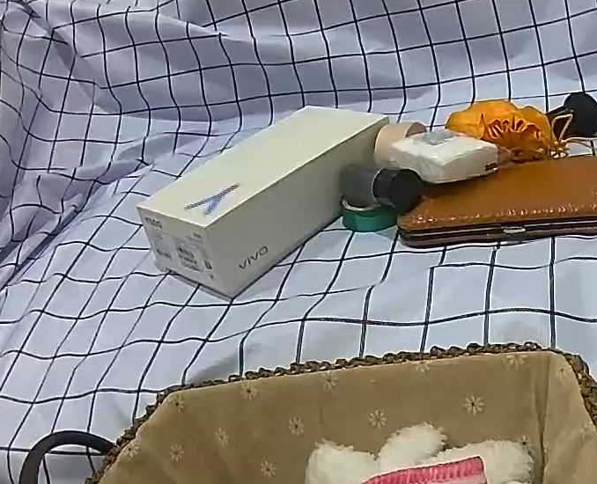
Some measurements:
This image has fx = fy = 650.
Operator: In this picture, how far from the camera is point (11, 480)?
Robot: Maybe 394 millimeters.
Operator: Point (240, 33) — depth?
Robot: Looks like 647 millimeters.
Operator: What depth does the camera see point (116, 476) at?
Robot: 310 millimeters or so.
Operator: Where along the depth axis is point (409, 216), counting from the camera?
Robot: Somewhere near 422 millimeters.
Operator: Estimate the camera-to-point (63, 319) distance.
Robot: Estimated at 490 millimeters.
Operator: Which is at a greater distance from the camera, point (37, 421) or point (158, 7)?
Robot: Point (158, 7) is further away.
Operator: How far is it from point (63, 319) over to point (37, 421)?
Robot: Close to 99 millimeters.
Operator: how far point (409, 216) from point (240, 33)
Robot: The distance is about 327 millimeters.
